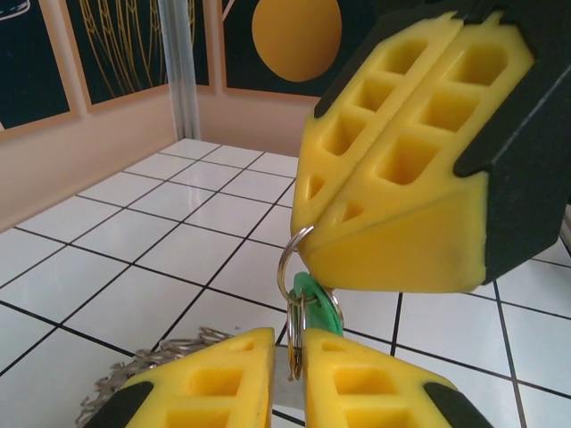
(1) How much distance separates the camera from the green-tagged key at column 321, row 308 in centimetres?
Solution: approximately 9.3 centimeters
(2) Which has the larger distance to the camera, the spot at column 21, row 328 or the spot at column 137, row 46?
Solution: the spot at column 137, row 46
(3) What is the depth value of the spot at column 194, row 392 in centimetres?
Solution: approximately 7.1 centimeters
(4) i need the depth for the spot at column 455, row 310
Report lengths in centimetres.
Solution: approximately 36.1 centimeters
(5) please estimate depth for the spot at column 332, row 341
Report lengths in centimetres.
Solution: approximately 8.2 centimeters
(6) how far away is the spot at column 322, row 196 from the camera in this shot
Report lengths in centimetres.
Solution: approximately 8.0 centimeters
(7) What depth does the camera see the spot at column 168, row 395 at in centimetres?
Solution: approximately 6.1 centimeters
(8) Report the point-to-point distance between the green-tagged key at column 321, row 308 and the spot at column 137, row 46. Report lengths in centimetres.
Solution: approximately 71.9 centimeters
